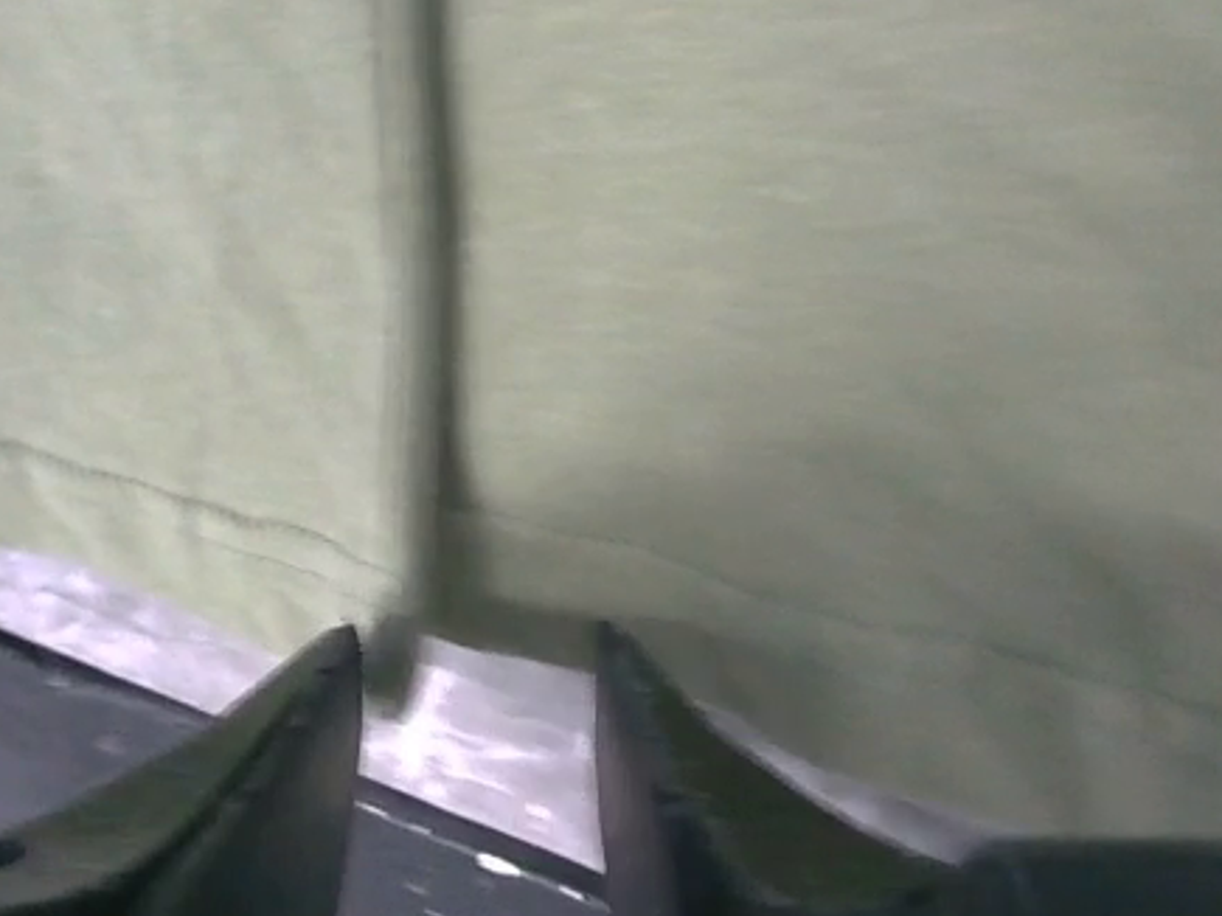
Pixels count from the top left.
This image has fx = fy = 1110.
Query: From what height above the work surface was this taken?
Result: About 12.2 cm.
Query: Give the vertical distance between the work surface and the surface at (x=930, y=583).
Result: About 0.0 cm.
